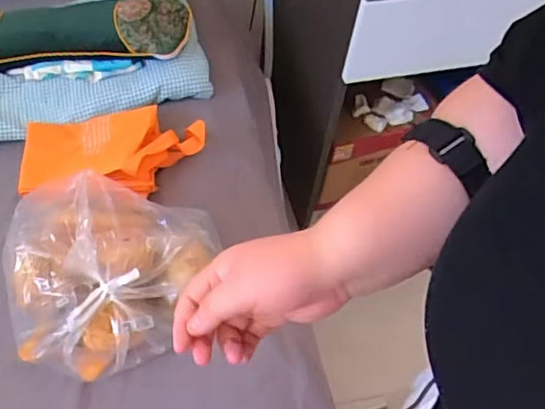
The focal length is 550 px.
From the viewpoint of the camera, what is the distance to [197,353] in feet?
1.249

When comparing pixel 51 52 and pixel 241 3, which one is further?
pixel 241 3

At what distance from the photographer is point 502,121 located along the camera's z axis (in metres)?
0.378

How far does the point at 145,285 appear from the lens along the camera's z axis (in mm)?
698

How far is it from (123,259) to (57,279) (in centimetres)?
8.3

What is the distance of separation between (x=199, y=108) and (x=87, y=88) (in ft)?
0.677

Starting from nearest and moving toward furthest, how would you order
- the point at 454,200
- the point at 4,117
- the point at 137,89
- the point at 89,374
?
the point at 454,200 → the point at 89,374 → the point at 4,117 → the point at 137,89

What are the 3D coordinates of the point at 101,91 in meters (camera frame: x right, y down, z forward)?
(-0.309, -0.203, 0.950)

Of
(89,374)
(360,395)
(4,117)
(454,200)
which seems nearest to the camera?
(454,200)

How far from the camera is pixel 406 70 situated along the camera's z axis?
1.051 m

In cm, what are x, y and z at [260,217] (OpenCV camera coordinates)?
(-2.3, 2.0, 94.6)

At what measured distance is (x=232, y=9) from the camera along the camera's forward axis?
1.282m

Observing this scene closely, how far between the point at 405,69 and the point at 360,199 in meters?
0.740

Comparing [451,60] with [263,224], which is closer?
[263,224]

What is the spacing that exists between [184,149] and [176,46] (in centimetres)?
19.0

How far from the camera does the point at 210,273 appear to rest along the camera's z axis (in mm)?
390

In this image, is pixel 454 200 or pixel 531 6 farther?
pixel 531 6

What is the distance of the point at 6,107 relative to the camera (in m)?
0.909

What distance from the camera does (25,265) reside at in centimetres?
67.6

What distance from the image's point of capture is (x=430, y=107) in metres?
1.415

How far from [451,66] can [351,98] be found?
1.138 ft

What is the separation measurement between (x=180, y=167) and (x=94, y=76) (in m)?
0.243

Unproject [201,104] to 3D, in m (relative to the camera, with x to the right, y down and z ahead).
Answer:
(-0.131, -0.183, 0.989)
